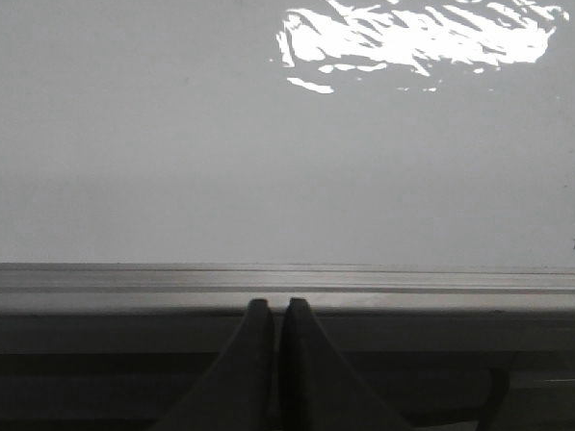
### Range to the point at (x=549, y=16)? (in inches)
About 8.1 in from the camera.

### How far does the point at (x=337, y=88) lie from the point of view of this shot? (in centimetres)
19.6 cm or so.

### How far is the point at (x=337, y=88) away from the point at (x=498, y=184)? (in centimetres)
It's about 7.7 cm.

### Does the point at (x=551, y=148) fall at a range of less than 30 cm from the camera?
Yes

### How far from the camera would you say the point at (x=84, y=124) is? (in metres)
I'd estimate 0.186 m.

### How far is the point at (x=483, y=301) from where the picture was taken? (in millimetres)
That's 191 mm.

